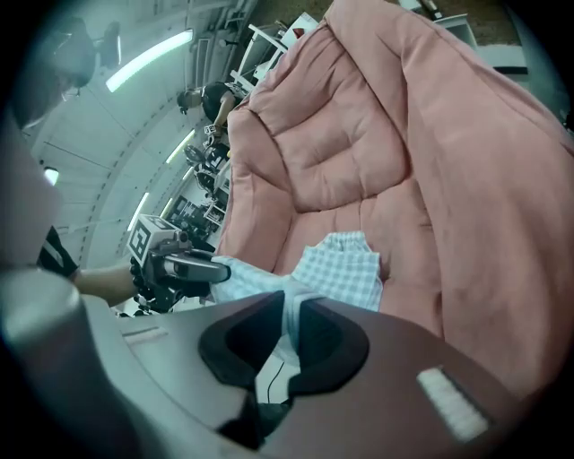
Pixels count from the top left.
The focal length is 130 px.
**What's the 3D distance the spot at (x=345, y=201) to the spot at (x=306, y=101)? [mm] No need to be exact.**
Around 319 mm, point to point.

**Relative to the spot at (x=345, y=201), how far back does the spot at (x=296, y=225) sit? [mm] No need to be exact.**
The spot at (x=296, y=225) is 58 mm farther back.

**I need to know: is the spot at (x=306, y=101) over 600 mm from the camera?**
Nope

